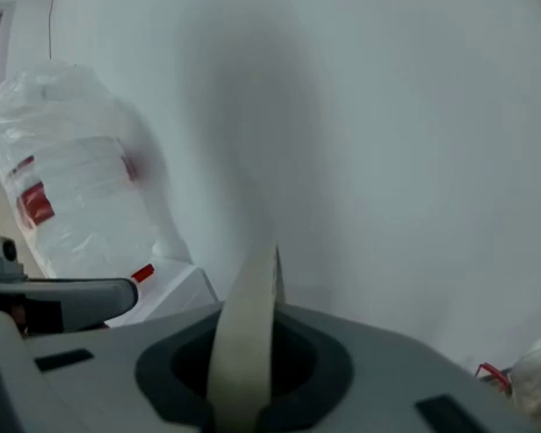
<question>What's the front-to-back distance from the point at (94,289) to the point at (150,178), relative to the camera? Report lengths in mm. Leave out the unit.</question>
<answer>226</answer>
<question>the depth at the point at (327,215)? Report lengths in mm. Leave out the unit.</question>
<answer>235</answer>
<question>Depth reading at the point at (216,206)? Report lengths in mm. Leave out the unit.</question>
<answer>283</answer>
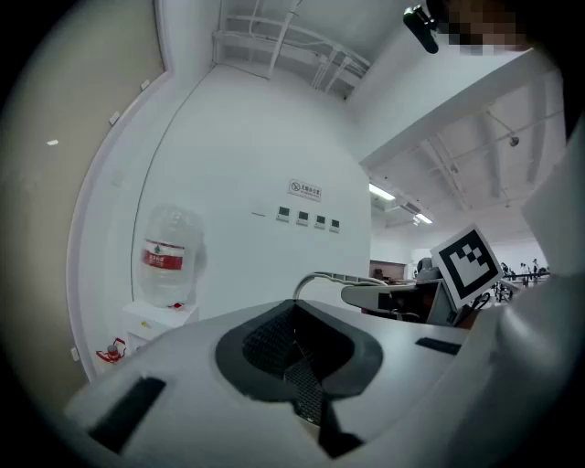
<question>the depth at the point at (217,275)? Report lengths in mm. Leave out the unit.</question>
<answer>585</answer>
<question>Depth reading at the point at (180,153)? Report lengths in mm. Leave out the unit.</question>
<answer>565</answer>
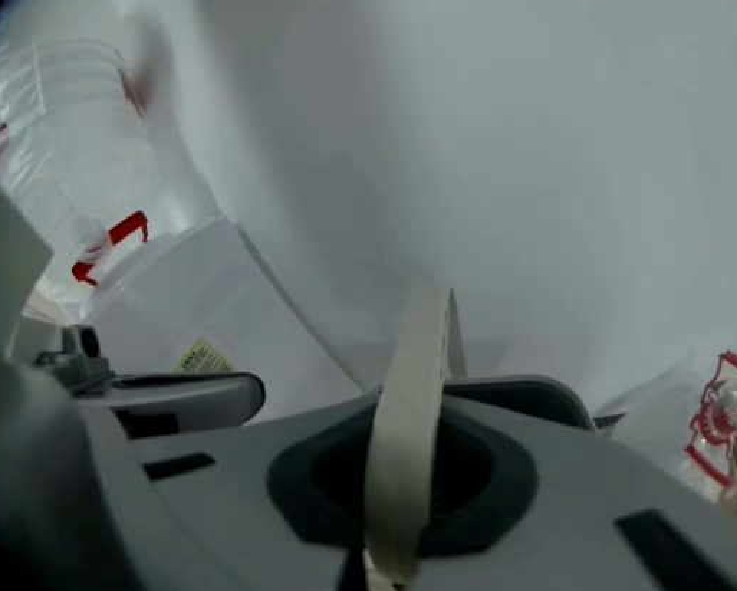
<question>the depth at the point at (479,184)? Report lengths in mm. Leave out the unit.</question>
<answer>152</answer>
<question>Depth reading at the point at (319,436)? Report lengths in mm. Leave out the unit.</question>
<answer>66</answer>
